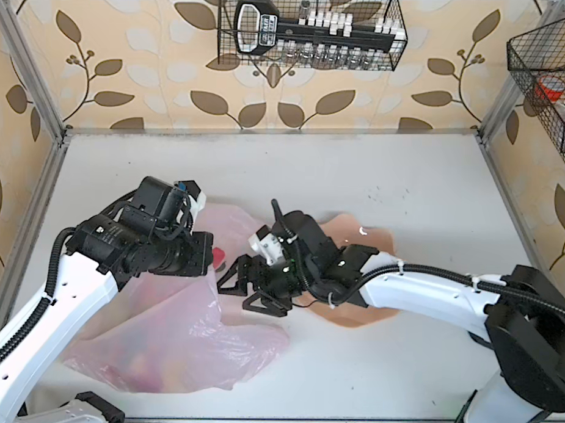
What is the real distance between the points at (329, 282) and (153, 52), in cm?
70.8
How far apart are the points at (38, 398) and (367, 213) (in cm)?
77.9
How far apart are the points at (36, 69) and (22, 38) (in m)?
0.090
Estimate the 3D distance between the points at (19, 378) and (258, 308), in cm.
45.2
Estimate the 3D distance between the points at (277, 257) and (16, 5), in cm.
79.0
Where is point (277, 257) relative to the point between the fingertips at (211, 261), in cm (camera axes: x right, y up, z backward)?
11.4, 0.2, -2.2
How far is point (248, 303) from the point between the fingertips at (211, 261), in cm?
12.5
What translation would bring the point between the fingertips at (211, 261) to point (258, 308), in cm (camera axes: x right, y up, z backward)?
8.1, -9.2, -4.1
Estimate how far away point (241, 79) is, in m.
1.132
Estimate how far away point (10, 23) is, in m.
0.992
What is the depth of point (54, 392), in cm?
81.7
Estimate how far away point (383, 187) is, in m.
1.109
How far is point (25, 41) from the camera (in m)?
1.054
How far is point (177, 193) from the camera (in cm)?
59.8
